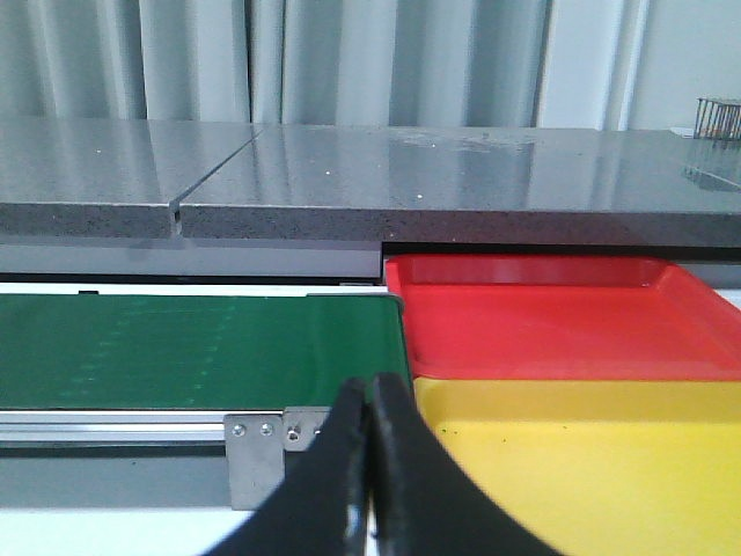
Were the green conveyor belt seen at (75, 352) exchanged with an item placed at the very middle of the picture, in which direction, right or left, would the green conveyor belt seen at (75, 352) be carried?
right
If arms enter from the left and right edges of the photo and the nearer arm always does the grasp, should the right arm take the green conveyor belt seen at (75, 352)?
no
